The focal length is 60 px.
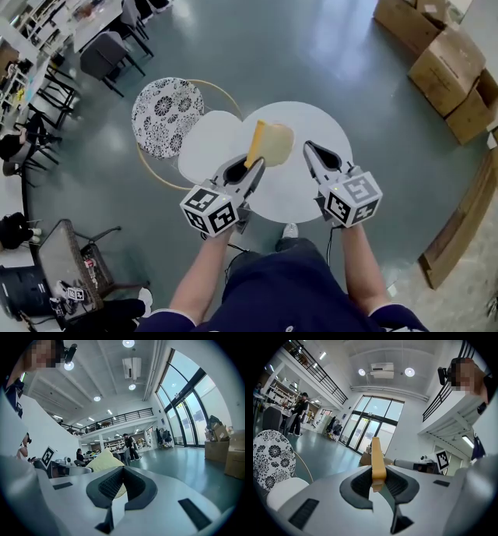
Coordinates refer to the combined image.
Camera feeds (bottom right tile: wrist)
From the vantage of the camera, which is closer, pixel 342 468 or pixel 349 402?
pixel 342 468

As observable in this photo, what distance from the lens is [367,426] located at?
3.637 meters

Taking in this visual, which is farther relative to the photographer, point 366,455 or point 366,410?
point 366,410

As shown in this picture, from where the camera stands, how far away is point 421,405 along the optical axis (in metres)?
2.834

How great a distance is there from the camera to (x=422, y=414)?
2731mm

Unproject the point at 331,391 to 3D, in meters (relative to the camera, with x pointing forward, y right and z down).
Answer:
(2.768, -3.140, -3.270)

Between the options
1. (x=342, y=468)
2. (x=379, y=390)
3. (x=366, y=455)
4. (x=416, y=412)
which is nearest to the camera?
(x=342, y=468)

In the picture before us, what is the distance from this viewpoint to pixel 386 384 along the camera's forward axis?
11.321 ft

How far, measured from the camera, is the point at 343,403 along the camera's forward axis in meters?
4.184

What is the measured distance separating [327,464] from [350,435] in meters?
2.757

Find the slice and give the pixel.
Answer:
(377,458)

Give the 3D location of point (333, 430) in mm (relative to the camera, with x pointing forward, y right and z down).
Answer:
(3157, -2684, -476)

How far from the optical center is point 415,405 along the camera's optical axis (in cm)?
293.9

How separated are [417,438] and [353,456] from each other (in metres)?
3.361

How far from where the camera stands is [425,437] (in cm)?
249.8

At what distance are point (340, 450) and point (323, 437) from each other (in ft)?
5.458

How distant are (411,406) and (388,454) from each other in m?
3.181

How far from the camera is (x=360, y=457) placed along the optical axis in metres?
2.966
